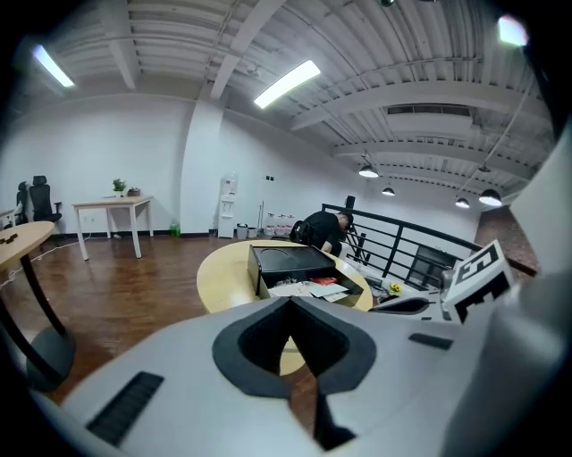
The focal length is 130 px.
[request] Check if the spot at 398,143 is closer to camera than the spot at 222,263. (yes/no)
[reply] no
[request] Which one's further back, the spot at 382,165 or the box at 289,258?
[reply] The spot at 382,165, I'd say.
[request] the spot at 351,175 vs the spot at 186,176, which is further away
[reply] The spot at 351,175 is farther.
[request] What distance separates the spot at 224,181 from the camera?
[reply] That's 8.6 feet.
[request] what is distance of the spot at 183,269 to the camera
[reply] 5.0 feet or so.
